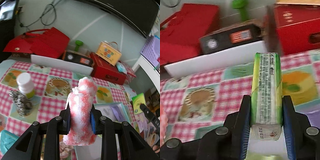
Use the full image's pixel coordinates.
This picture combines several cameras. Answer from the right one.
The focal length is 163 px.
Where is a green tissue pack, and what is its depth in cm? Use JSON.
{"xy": [267, 90], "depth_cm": 10.7}
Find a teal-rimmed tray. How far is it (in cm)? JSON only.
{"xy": [317, 103], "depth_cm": 27.5}
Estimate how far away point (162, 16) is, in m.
0.740
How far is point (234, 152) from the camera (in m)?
0.064
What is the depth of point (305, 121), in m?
0.087
